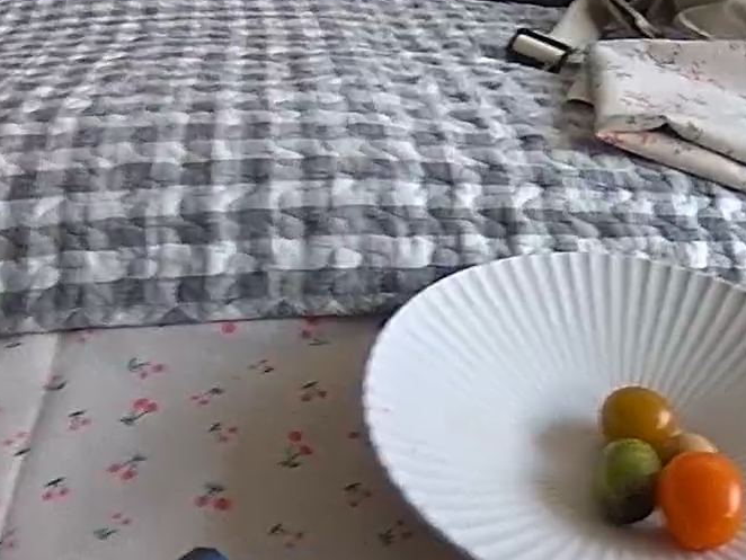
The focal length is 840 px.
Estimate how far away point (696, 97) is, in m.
0.558
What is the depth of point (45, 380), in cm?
35.7
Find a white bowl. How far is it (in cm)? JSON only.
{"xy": [496, 370], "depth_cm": 36.3}
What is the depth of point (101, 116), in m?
0.430
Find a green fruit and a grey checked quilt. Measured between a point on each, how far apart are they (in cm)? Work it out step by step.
Green fruit: at (627, 471), depth ≈ 30.8 cm
Grey checked quilt: at (139, 156), depth ≈ 40.8 cm
Offset in the image plane ≈ 27.9 cm
Depth offset = 40.8 - 30.8 = 10.0 cm
Distance = sqrt(offset in the image plane^2 + depth offset^2) = sqrt(27.9^2 + 10.0^2) = 29.6 cm
